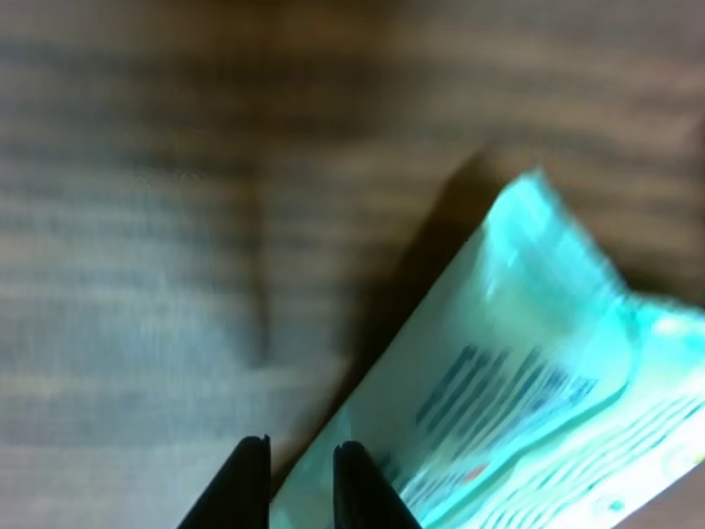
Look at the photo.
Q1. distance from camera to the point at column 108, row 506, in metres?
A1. 0.124m

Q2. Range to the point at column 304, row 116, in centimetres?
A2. 7.7cm

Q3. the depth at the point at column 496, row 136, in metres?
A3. 0.085m

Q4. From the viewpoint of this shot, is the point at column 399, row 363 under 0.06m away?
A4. no

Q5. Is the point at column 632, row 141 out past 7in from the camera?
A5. no

